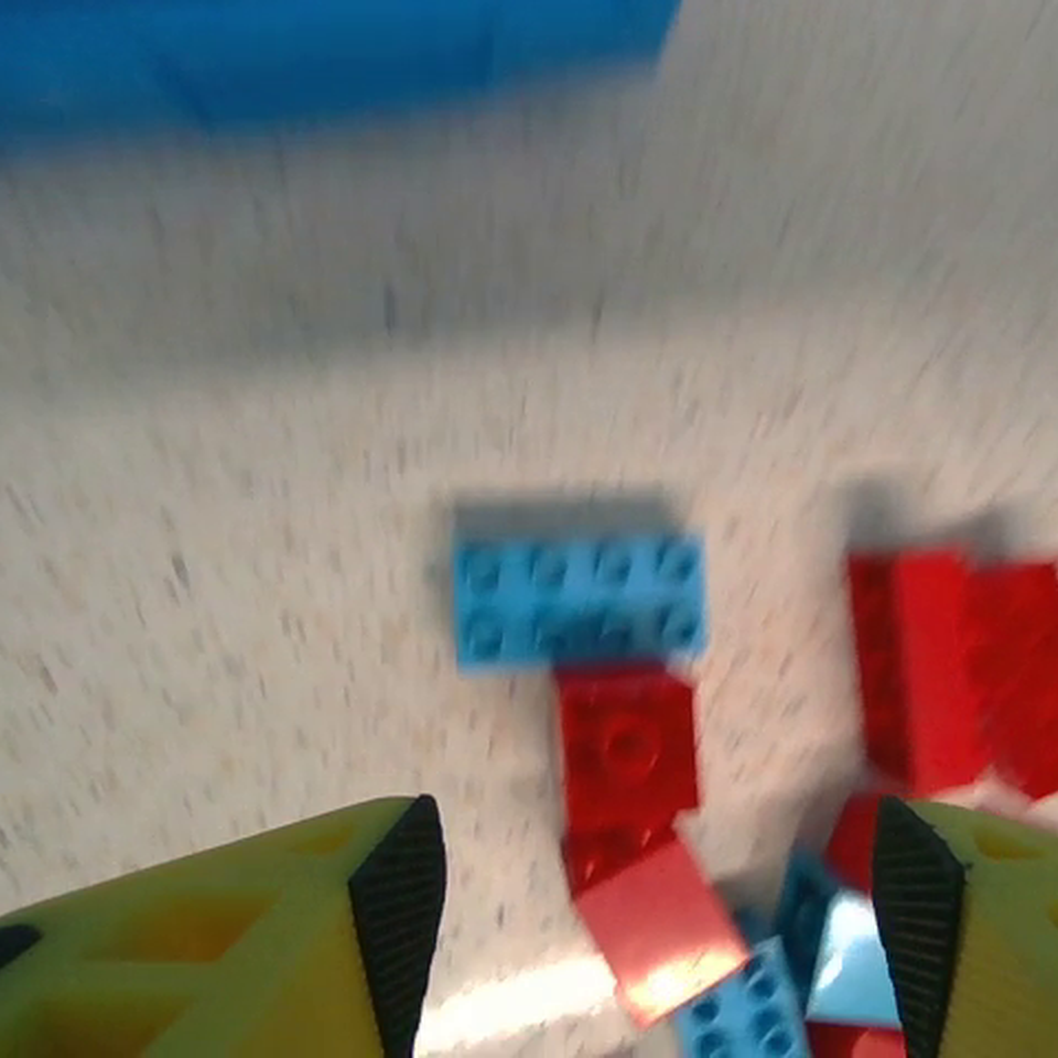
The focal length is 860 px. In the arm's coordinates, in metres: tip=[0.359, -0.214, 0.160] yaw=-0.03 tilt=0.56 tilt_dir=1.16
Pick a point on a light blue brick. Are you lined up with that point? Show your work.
Light blue brick: at (607, 600)
Where the gripper would land: (558, 696)
Offset right in the picture ≈ 0.014 m
Offset up in the picture ≈ 0.020 m
Picture right, in the arm's axes = (cos(yaw), sin(yaw)) = (cos(-0.03), sin(-0.03)) = (1.000, -0.030)
Picture up, in the arm's axes = (-sin(yaw), cos(yaw)) = (0.030, 1.000)
Move = offset right × picture right + offset up × picture up = 0.014 × (1.000, -0.030) + 0.020 × (0.030, 1.000) = (0.015, 0.020) m
Target = tip + move = (0.359, -0.214) + (0.015, 0.020) = (0.374, -0.194) m
Distance to move = √(0.015² + 0.020²) = 0.025 m
Lined up (within 0.02 m)? 0.025 ≥ 0.02, so no
